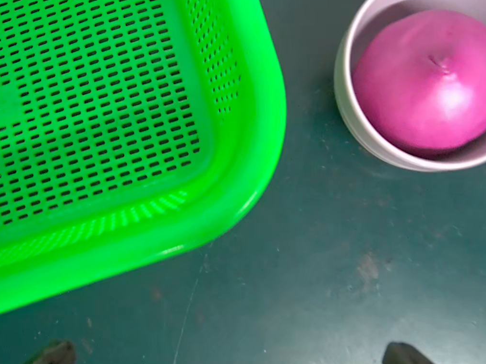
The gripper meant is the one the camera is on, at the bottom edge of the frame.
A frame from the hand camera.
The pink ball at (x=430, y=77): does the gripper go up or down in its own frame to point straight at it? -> It's up.
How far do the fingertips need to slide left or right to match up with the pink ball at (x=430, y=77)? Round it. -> Something like 4 in to the right.
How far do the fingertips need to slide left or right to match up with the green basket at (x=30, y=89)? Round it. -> Something like 6 in to the left.
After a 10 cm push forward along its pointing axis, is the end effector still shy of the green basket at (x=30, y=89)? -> Yes
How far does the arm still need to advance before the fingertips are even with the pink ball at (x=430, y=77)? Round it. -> About 5 in, forward only.
